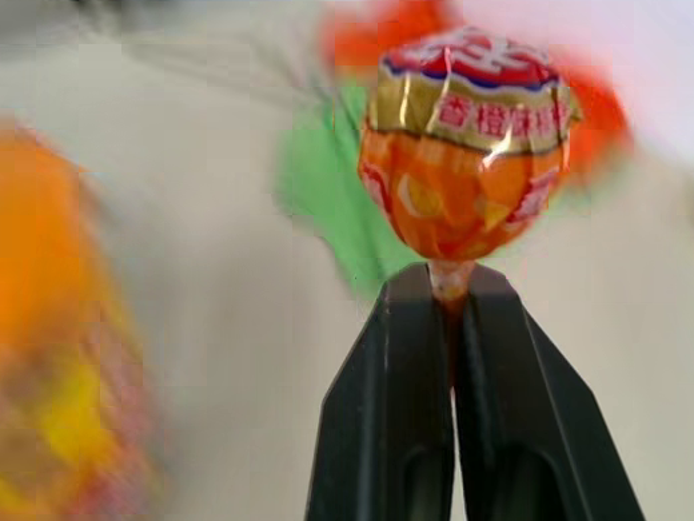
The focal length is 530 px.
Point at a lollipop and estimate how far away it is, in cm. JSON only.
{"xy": [471, 110], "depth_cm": 7.0}
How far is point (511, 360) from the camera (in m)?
0.068
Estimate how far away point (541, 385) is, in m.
0.066
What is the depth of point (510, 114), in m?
0.070
